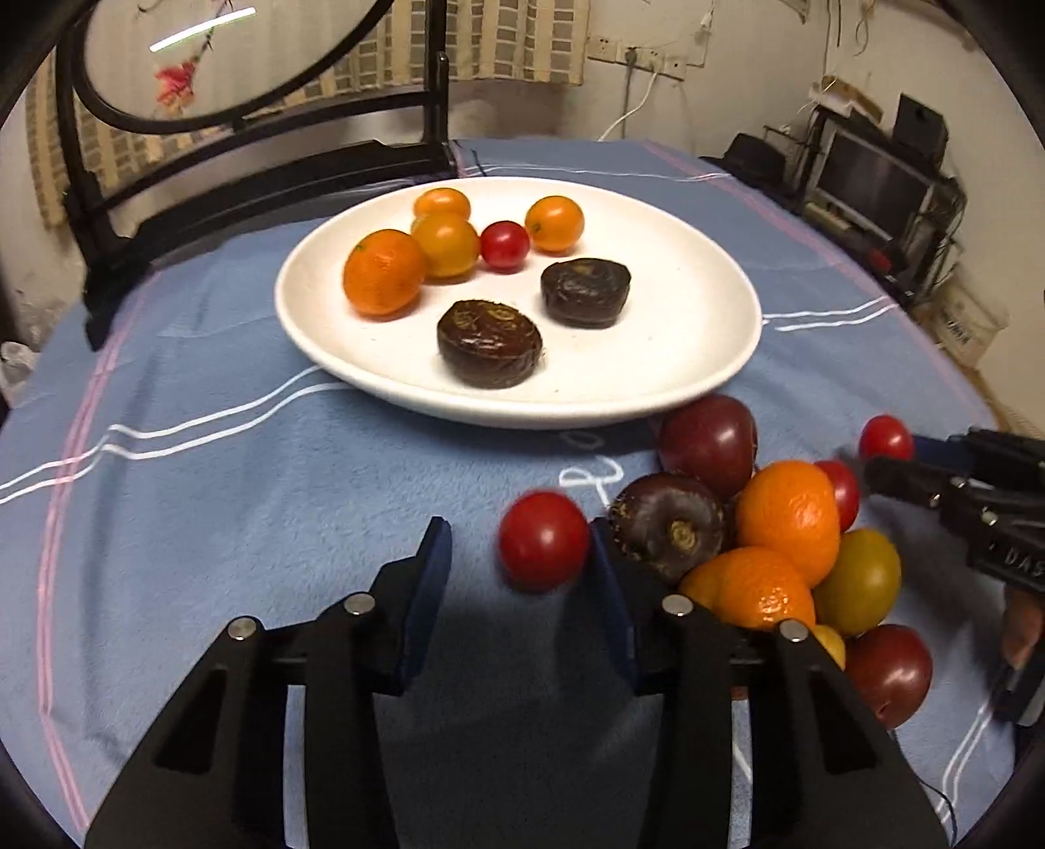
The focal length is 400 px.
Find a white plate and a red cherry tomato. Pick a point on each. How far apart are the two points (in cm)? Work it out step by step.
White plate: at (687, 328), depth ≈ 19.5 cm
Red cherry tomato: at (542, 537), depth ≈ 10.3 cm
Difference in the image plane ≈ 11.7 cm
Depth difference = 19.5 − 10.3 = 9.2 cm
Straight-line distance = √(difference in the image plane² + depth difference²) = √(11.7² + 9.2²) = 14.9 cm
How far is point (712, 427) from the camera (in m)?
0.12
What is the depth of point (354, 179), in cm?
27.5
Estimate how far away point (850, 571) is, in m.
0.09
